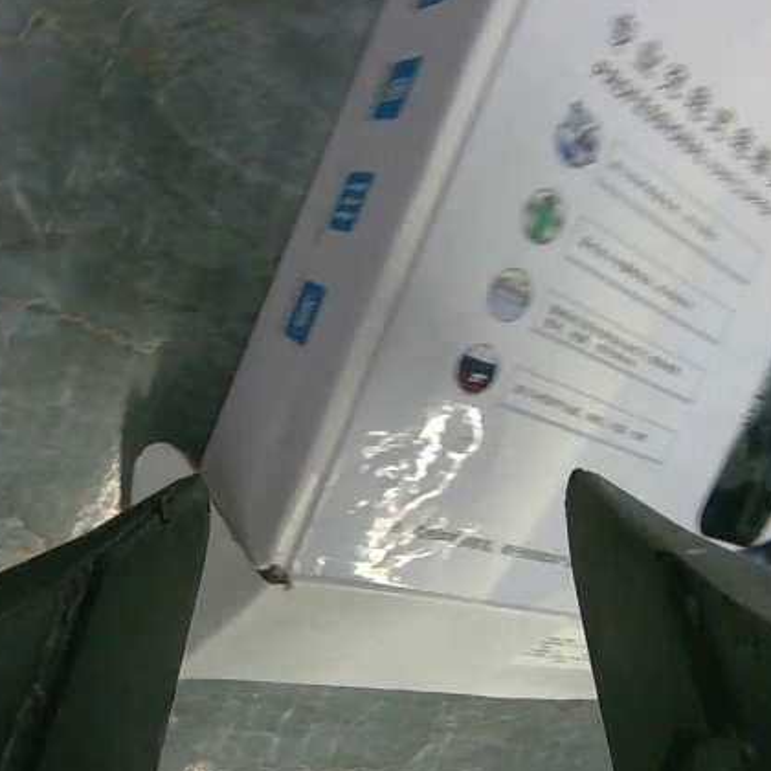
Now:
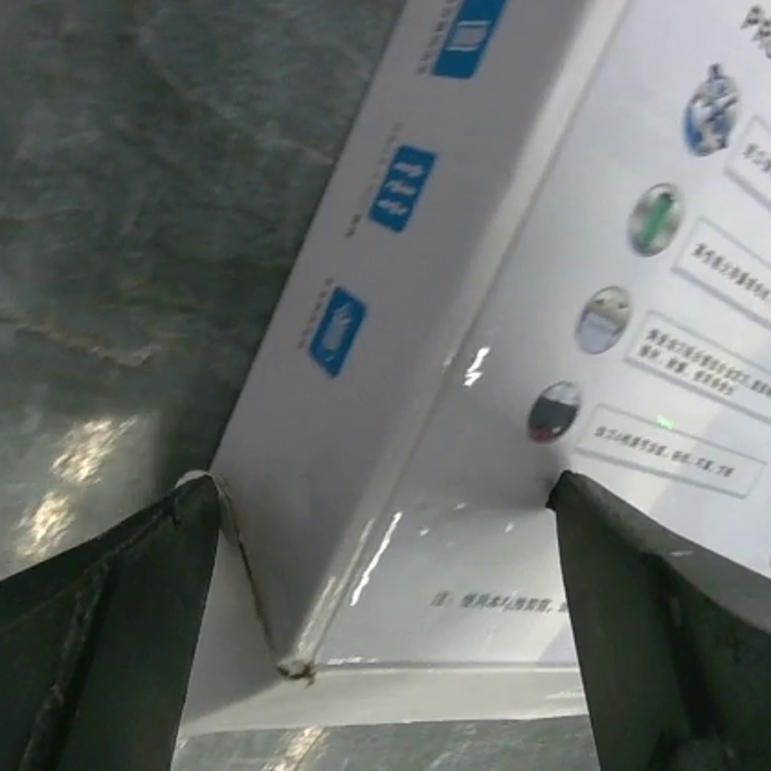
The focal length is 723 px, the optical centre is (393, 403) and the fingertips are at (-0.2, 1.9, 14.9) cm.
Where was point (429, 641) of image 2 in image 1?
[389, 565]
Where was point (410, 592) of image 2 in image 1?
[370, 514]
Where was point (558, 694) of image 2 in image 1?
[521, 659]
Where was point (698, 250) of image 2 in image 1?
[584, 242]
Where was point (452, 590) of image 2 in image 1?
[404, 521]
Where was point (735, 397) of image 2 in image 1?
[637, 369]
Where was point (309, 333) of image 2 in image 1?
[285, 319]
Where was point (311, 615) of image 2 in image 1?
[284, 525]
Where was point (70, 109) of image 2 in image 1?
[104, 151]
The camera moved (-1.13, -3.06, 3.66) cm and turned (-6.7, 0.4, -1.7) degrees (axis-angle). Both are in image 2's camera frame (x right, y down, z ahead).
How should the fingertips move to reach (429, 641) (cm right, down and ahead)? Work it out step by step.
Match in image 1: (389, 565)
Lens distortion: small
Without the rotation = (389, 565) rotated by (6.7, -0.4, 1.7) degrees = (381, 478)
Parallax in y = 478 − 641 = -163 px
Pixels from centre = 478 − 403 = 75 px
Depth = (focal length × move down − pixels from centre × move ahead) / parallax = (723 × (-3.06) − 75 × 3.66) / (-163) = (-2212.38 − 274.5) / (-163) = -2486.88 / (-163) = 15.3 cm
Right of the camera = (x − centre x) × depth / focal length = (429 − 393) × 15.3 / 723 = 0.8 cm
Down from the camera = (y − centre y) × depth / focal length = (641 − 403) × 15.3 / 723 = 5.0 cm
From the fingertips = (right, down, depth) − fingertips = (0.8, 5.0, 15.3) − (-0.2, 1.9, 14.9) = (1.0, 3.1, 0.4) cm
Would the fingertips close on that exact spot? no
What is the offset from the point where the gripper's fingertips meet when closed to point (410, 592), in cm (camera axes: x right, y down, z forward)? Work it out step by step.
Match in image 1: (370, 514)
Lens distortion: small
Without the rotation = (370, 514) rotated by (6.7, -0.4, 1.7) degrees = (363, 428)
Parallax in y = 428 − 592 = -164 px
Pixels from centre = 428 − 403 = 25 px
Depth = (focal length × move down − pixels from centre × move ahead) / parallax = (723 × (-3.06) − 25 × 3.66) / (-164) = (-2212.38 − 91.5) / (-164) = -2303.88 / (-164) = 14.0 cm
Right of the camera = (x − centre x) × depth / focal length = (410 − 393) × 14.0 / 723 = 0.3 cm
Down from the camera = (y − centre y) × depth / focal length = (592 − 403) × 14.0 / 723 = 3.7 cm
From the fingertips = (right, down, depth) − fingertips = (0.3, 3.7, 14.0) − (-0.2, 1.9, 14.9) = (0.5, 1.8, -0.9) cm
Would the fingertips close on that exact spot? yes
